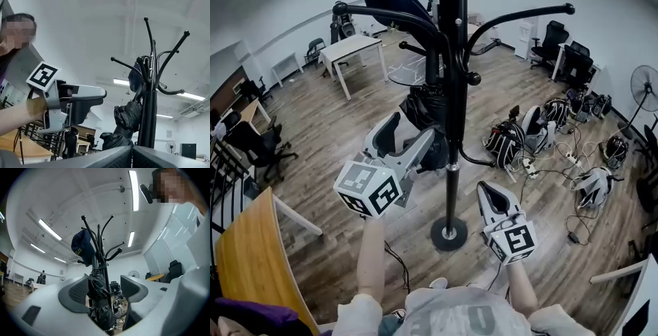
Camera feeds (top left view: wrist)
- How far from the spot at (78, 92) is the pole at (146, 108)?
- 21.0 cm
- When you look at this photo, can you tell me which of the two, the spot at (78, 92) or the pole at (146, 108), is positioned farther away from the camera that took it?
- the pole at (146, 108)
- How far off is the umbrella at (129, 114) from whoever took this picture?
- 26.3 cm
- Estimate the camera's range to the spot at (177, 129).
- 388.5 cm
